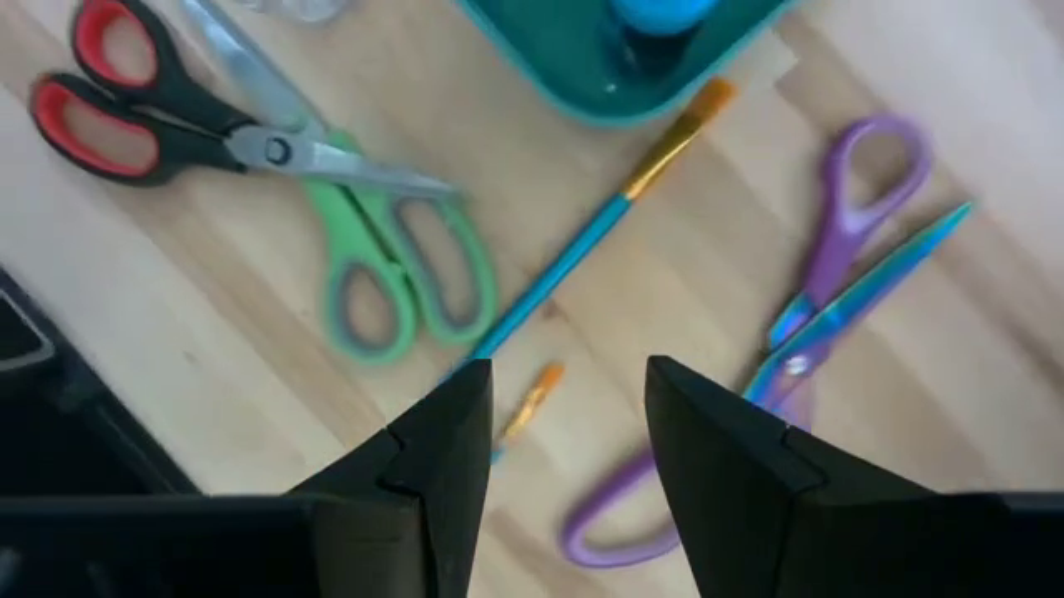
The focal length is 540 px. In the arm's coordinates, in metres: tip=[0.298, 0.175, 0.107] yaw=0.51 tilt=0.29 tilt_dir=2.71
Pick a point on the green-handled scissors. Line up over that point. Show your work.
Green-handled scissors: at (374, 249)
Where the gripper would land: (603, 304)
Offset right in the picture ≈ -0.092 m
Offset up in the picture ≈ 0.022 m
Picture right, in the arm's axes = (cos(yaw), sin(yaw)) = (cos(0.51), sin(0.51)) = (0.873, 0.488)
Picture up, in the arm's axes = (-sin(yaw), cos(yaw)) = (-0.488, 0.873)
Move = offset right · picture right + offset up · picture up = -0.092 · (0.873, 0.488) + 0.022 · (-0.488, 0.873) = (-0.091, -0.026) m
Goal = tip + move = (0.298, 0.175) + (-0.091, -0.026) = (0.207, 0.149) m
Distance to move = √((-0.091)² + (-0.026)²) = 0.095 m
Already lined up (within 0.02 m)? 0.095 ≥ 0.02, so no
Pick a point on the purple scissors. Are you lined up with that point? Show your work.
Purple scissors: at (828, 306)
Where the gripper would land: (603, 304)
Offset right in the picture ≈ 0.086 m
Offset up in the picture ≈ 0.002 m
Picture right, in the arm's axes = (cos(yaw), sin(yaw)) = (cos(0.51), sin(0.51)) = (0.873, 0.488)
Picture up, in the arm's axes = (-sin(yaw), cos(yaw)) = (-0.488, 0.873)
Move = offset right · picture right + offset up · picture up = 0.086 · (0.873, 0.488) + 0.002 · (-0.488, 0.873) = (0.074, 0.044) m
Goal = tip + move = (0.298, 0.175) + (0.074, 0.044) = (0.372, 0.219) m
Distance to move = √(0.074² + 0.044²) = 0.086 m
Lined up (within 0.02 m)? 0.086 ≥ 0.02, so no
